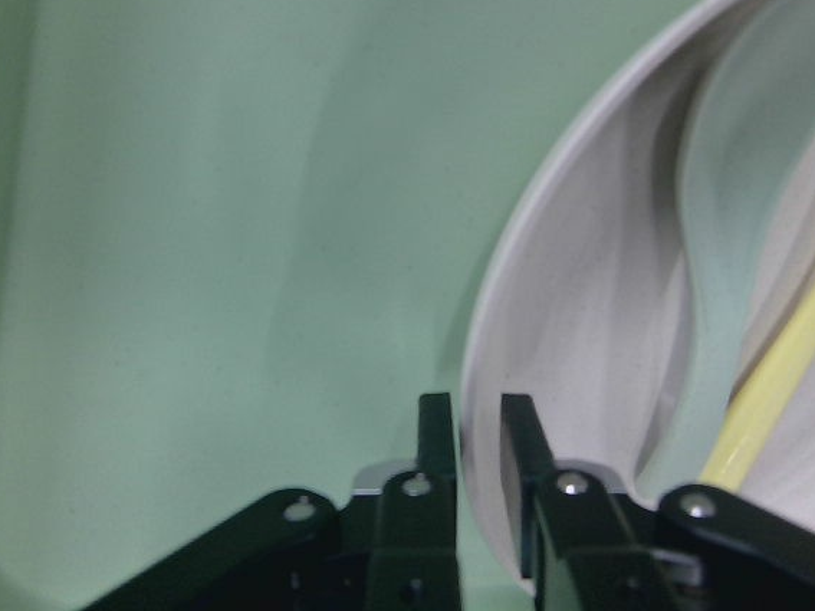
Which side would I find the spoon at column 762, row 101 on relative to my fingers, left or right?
right
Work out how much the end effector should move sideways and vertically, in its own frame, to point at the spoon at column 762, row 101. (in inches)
right: 2.7 in, up: 3.1 in
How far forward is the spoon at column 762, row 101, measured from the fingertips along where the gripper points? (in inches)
1.0 in
